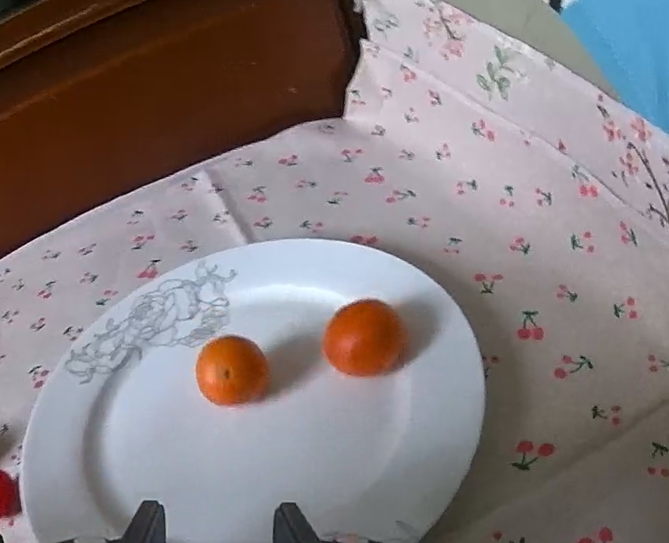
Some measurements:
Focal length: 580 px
Farther one, the spot at pixel (134, 167) or the spot at pixel (260, 311)?
The spot at pixel (134, 167).
What's the camera depth reading for the spot at pixel (440, 394)? Give it in metres. No need to be exact.
0.22 m.
Determine whether the spot at pixel (343, 14) is positioned farther from the camera than the spot at pixel (401, 312). True or false?
True.
i need the depth for the spot at pixel (567, 267)
Give it in metres. No need to be exact.
0.27 m.
Quick one: depth of the spot at pixel (232, 300)? Give it in metres. No need to be exact.
0.29 m.
